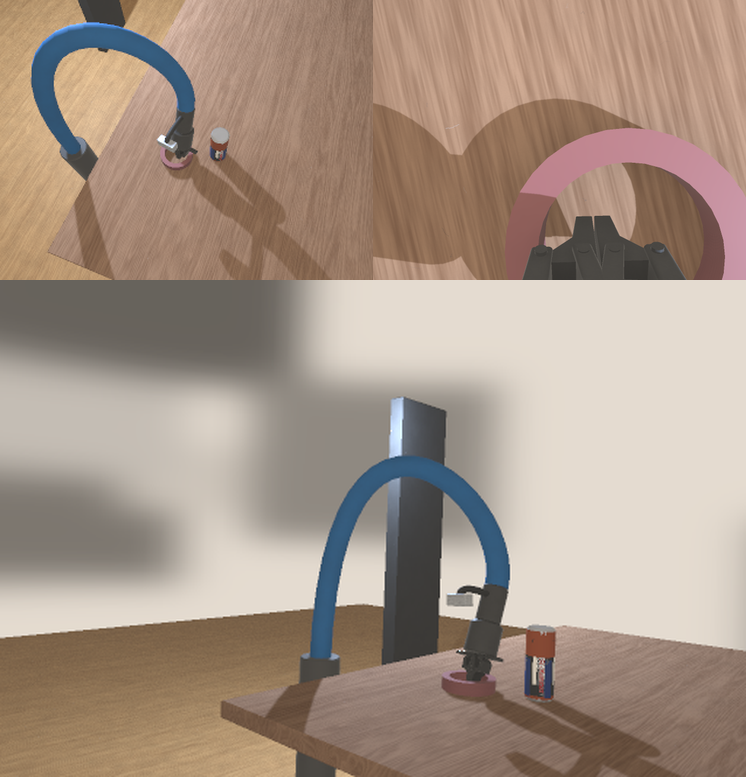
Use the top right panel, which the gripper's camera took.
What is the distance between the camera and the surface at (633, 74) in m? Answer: 0.161 metres
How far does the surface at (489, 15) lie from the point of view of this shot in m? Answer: 0.167 metres
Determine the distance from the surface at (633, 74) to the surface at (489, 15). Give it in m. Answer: 0.078 metres
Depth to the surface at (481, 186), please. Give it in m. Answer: 0.167 metres
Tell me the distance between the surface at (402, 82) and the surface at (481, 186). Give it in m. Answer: 0.067 metres
